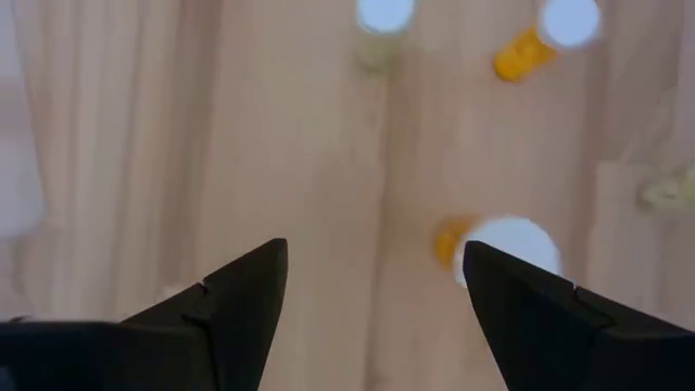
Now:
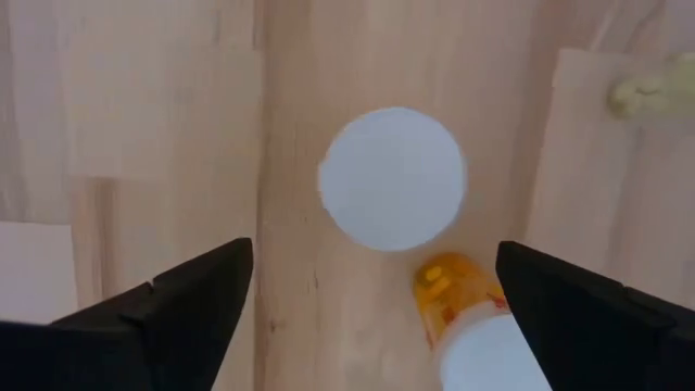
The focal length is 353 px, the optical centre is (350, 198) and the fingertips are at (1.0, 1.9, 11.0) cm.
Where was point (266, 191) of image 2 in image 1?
[382, 264]
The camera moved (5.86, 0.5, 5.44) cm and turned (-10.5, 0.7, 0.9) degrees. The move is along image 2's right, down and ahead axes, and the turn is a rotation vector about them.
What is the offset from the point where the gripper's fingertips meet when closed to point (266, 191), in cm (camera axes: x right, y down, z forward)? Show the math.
Match in image 1: (382, 264)
Lens distortion: small
With the camera's turn undone = (382, 264) rotated by (10.5, -0.7, -0.9) degrees = (378, 198)
Disparity in x = 378 - 266 = 112 px
Pixels from centre = 378 - 350 = 28 px
Depth = (focal length * move right - pixels from centre * move ahead) / disparity = (353 * 5.86 - 28 * 5.44) / 112 = (2068.58 - 152.32) / 112 = 1916.26 / 112 = 17.1 cm
Right of the camera = (x - centre x) * depth / focal length = (266 - 350) * 17.1 / 353 = -4.1 cm
Down from the camera = (y - centre y) * depth / focal length = (191 - 198) * 17.1 / 353 = -0.3 cm
From the fingertips = (right, down, depth) - fingertips = (-4.1, -0.3, 17.1) - (1.0, 1.9, 11.0) = (-5.1, -2.2, 6.1) cm
Is that point where the fingertips would close? no
